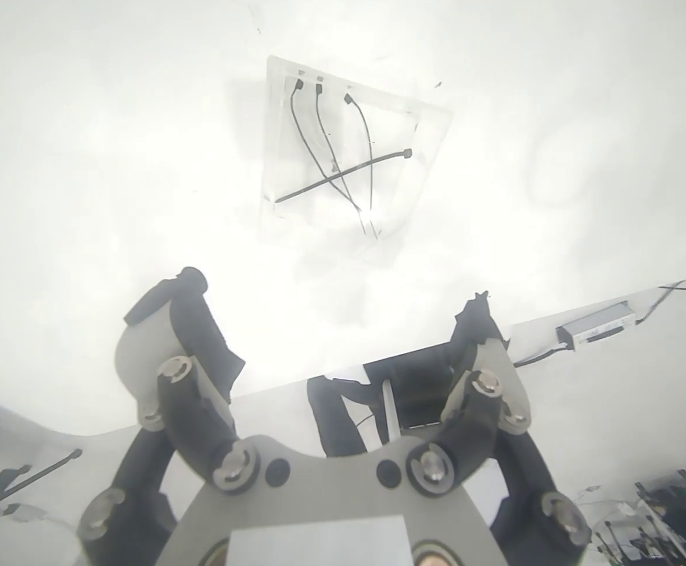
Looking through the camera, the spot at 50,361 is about 26.6 cm away.
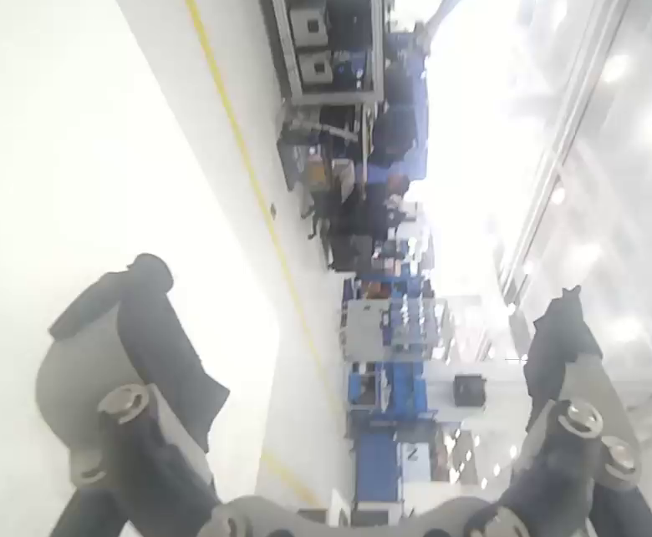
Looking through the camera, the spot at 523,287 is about 557.3 cm away.
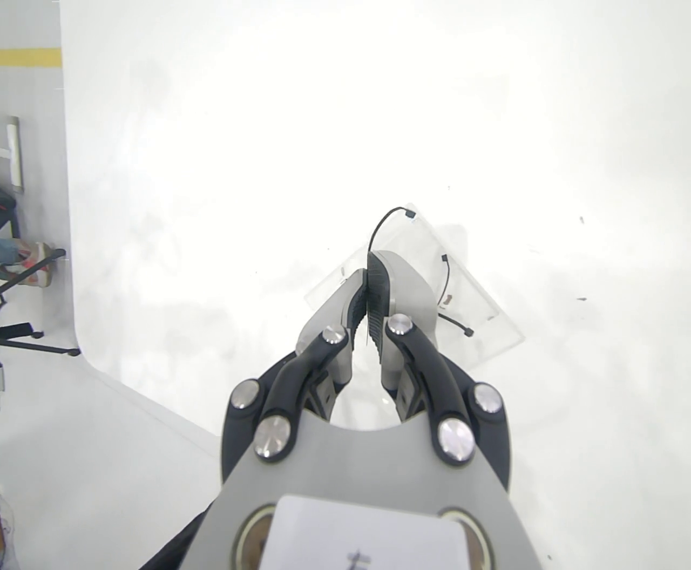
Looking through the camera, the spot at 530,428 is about 16.0 cm away.
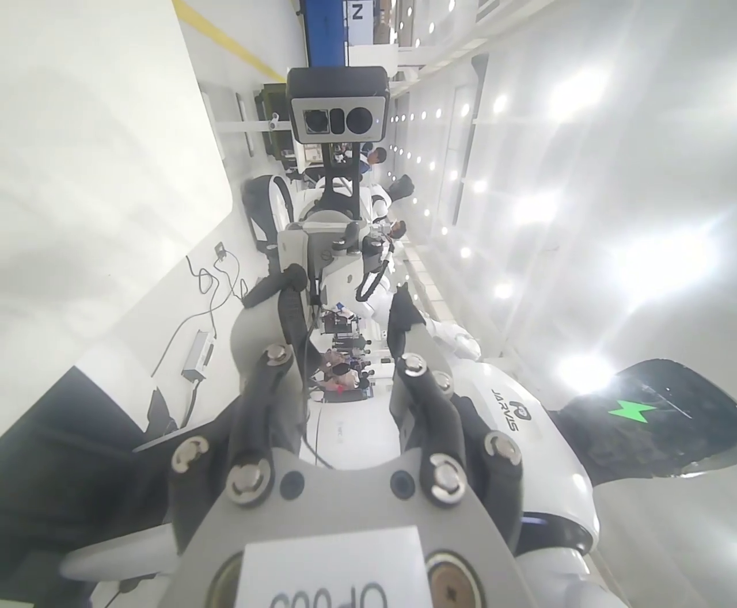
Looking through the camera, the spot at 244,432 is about 6.6 cm away.
